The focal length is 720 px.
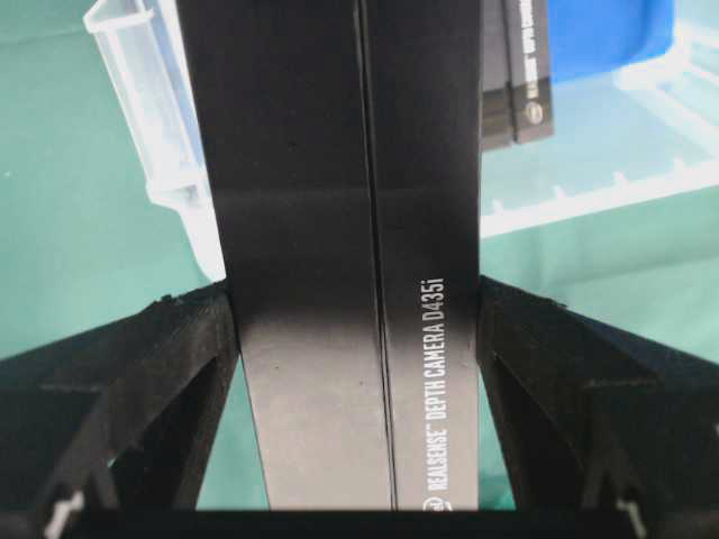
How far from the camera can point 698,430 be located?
0.09m

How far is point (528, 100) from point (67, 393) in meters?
0.32

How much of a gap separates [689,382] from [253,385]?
9.4 cm

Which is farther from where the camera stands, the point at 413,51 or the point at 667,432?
the point at 413,51

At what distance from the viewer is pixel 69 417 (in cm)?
9.2

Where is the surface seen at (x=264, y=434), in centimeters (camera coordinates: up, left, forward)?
(-3.9, 1.9, 16.4)

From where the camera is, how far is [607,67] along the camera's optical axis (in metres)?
0.46

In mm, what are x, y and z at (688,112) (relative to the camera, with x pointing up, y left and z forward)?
(87, -196, 410)

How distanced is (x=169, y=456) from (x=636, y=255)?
503mm

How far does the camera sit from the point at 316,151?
0.447 feet

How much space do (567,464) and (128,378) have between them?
0.07 metres

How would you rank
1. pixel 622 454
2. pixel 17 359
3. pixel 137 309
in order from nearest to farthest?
1. pixel 622 454
2. pixel 17 359
3. pixel 137 309

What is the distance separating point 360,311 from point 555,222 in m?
0.42

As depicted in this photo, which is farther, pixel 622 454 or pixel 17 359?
pixel 17 359

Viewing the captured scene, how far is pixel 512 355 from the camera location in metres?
0.13

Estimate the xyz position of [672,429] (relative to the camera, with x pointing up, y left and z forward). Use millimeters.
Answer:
(-20, -39, 86)

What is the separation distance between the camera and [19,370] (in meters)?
0.10

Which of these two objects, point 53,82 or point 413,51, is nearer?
point 413,51

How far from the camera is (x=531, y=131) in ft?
1.22

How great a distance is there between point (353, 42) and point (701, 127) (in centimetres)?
33.0

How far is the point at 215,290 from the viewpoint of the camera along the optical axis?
15.0 cm

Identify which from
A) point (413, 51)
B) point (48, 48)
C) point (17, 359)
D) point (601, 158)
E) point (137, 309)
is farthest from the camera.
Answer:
point (137, 309)

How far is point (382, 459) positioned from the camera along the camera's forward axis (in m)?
0.17
